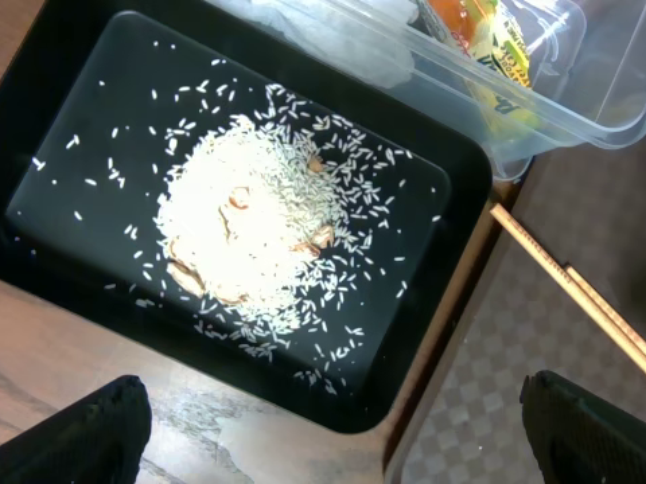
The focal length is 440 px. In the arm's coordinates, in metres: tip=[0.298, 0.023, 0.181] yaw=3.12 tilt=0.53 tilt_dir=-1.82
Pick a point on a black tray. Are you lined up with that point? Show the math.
Black tray: at (4, 227)
Going straight down, the gripper lands at: (293, 311)
Gap right in the picture ≈ -0.177 m
Gap up in the picture ≈ 0.051 m
Picture right, in the arm's axes = (cos(yaw), sin(yaw)) = (cos(3.12), sin(3.12)) = (-1.000, 0.022)
Picture up, in the arm's axes = (-sin(yaw), cos(yaw)) = (-0.022, -1.000)
Move = gap right × picture right + gap up × picture up = -0.177 × (-1.000, 0.022) + 0.051 × (-0.022, -1.000) = (0.176, -0.055) m
Goal = tip + move = (0.298, 0.023) + (0.176, -0.055) = (0.474, -0.032) m
Distance to move = √(0.176² + (-0.055)²) = 0.184 m
Lined up (within 0.02 m)? 0.184 ≥ 0.02, so no
